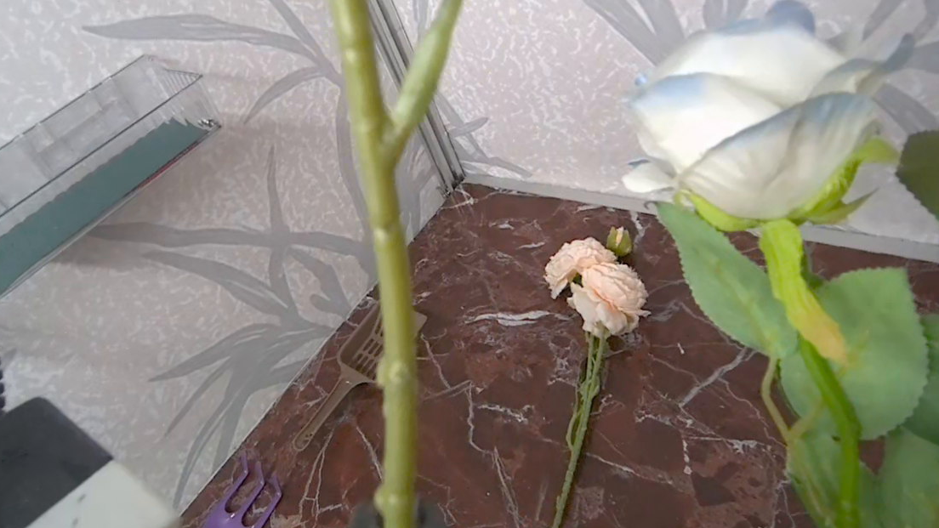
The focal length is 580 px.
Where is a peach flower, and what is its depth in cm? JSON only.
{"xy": [577, 255], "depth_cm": 61.5}
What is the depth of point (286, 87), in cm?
75.1
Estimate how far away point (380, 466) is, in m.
0.593
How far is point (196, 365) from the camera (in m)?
0.723
